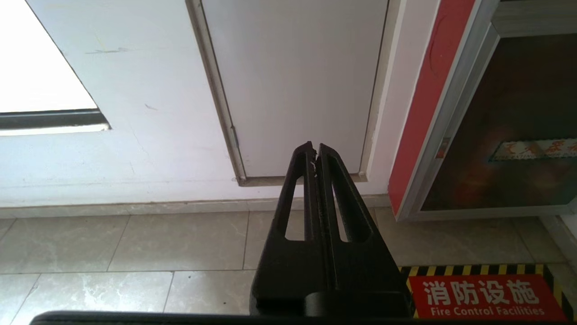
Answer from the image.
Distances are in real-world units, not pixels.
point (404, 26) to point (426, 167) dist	1.4 feet.
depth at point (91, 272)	4.2 feet.
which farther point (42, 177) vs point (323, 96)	Point (42, 177).
